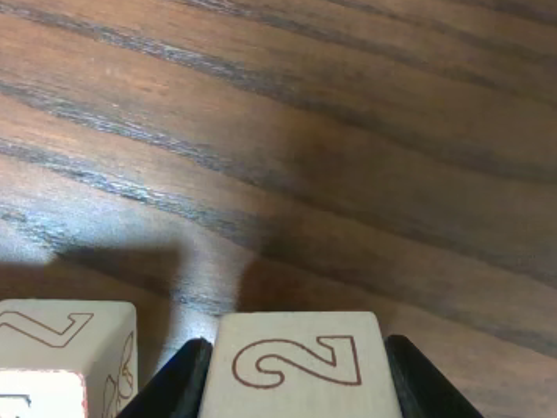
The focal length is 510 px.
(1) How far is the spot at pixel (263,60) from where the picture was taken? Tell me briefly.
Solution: Its depth is about 102 mm.
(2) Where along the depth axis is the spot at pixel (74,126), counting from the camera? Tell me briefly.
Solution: Around 104 mm.
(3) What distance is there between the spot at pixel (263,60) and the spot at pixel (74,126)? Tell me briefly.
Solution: They're about 41 mm apart.
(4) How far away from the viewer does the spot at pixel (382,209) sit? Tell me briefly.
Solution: Maybe 107 mm.
